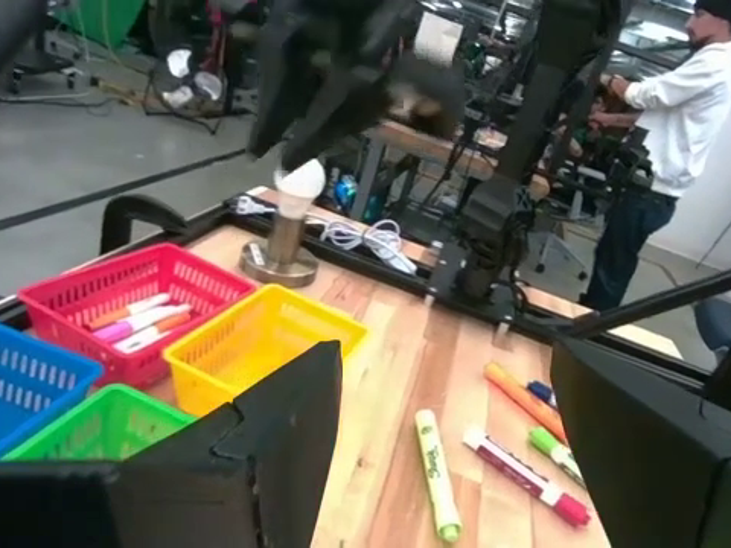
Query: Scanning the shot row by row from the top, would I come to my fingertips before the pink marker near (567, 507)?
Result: Yes.
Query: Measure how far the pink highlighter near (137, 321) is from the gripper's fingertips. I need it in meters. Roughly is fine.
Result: Roughly 0.41 m.
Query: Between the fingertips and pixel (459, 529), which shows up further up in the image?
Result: The fingertips.
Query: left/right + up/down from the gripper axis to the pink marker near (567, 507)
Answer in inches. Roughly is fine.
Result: 5 in right; 10 in down.
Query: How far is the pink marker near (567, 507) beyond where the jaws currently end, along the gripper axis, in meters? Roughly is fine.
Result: Roughly 0.22 m.
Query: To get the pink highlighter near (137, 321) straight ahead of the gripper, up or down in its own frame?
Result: Down.
